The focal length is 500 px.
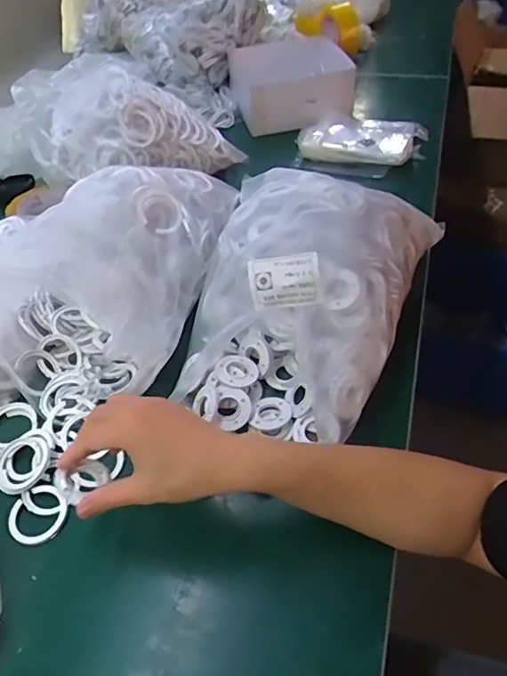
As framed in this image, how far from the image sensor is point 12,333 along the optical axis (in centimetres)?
54.5

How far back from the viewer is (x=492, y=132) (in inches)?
45.03

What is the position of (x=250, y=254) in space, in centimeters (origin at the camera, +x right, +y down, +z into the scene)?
(-0.3, -8.8, 53.6)

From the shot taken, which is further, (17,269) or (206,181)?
(206,181)

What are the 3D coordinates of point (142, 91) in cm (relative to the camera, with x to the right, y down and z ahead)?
(-16.3, -36.2, 74.0)

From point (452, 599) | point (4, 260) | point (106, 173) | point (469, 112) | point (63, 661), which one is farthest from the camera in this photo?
point (469, 112)

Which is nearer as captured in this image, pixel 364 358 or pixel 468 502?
pixel 468 502

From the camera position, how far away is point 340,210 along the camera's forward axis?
51.6 centimetres

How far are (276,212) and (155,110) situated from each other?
309mm

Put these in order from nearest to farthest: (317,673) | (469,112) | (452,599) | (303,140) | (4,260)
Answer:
(317,673)
(4,260)
(452,599)
(303,140)
(469,112)

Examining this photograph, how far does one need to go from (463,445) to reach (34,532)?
1.276 meters

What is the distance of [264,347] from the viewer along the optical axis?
522mm

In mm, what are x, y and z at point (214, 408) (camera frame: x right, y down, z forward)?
(-38, 69, 492)

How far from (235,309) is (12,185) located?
1.877 ft

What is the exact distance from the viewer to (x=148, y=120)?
0.725 m

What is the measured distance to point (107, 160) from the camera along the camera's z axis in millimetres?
726

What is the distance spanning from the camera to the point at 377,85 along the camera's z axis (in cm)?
109.4

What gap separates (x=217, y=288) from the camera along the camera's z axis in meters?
0.540

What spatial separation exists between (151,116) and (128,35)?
46.9 cm

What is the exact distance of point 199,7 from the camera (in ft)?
3.087

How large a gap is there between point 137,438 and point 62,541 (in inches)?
5.88

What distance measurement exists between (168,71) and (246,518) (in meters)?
0.936

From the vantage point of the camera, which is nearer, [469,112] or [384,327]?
[384,327]
